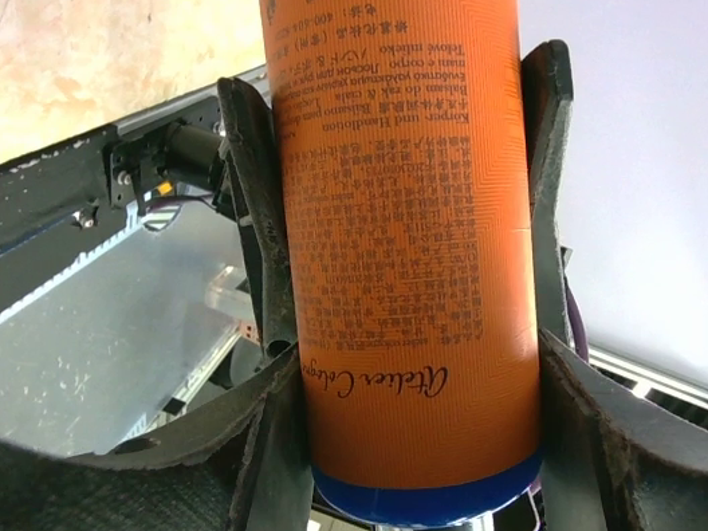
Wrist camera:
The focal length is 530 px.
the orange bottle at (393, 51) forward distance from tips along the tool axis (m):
0.008
